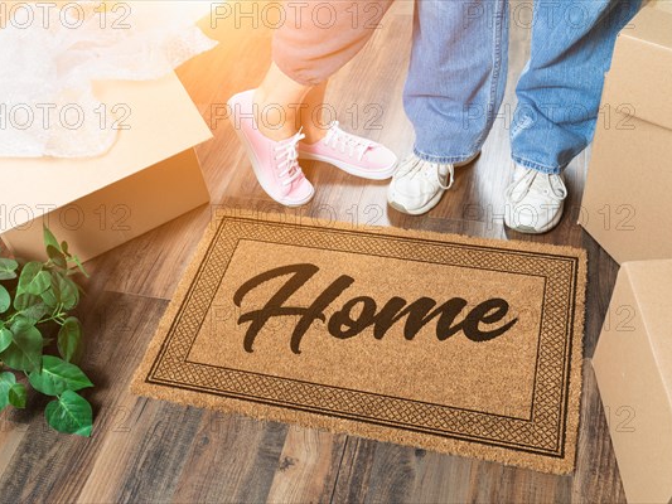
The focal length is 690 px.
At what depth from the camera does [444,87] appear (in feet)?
3.86

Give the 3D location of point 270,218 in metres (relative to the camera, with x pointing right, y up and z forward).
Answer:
(-0.13, 0.07, 1.34)

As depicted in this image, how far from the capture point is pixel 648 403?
0.85m

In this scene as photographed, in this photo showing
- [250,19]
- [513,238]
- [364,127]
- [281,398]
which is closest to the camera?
[281,398]

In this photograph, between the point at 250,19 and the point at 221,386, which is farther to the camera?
the point at 250,19

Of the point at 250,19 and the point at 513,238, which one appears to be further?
the point at 250,19

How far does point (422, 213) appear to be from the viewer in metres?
1.32

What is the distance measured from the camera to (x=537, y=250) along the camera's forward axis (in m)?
1.23

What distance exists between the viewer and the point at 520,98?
1250 mm

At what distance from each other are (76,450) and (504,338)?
27.1 inches

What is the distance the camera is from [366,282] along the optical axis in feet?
3.96

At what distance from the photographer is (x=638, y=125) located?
1.03m

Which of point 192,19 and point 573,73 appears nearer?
point 573,73

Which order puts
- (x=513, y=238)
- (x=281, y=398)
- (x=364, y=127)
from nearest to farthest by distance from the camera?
(x=281, y=398) → (x=513, y=238) → (x=364, y=127)

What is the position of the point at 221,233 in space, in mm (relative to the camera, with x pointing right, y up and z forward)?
(-220, 35, 1317)

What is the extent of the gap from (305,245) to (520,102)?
0.47 m

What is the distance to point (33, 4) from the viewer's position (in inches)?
48.1

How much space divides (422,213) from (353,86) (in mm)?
448

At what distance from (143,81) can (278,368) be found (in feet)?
1.83

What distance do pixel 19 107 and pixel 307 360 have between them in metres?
0.64

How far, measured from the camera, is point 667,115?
959 millimetres

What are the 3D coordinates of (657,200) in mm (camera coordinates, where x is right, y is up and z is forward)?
(495, 79, 1059)

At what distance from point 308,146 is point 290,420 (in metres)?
0.61
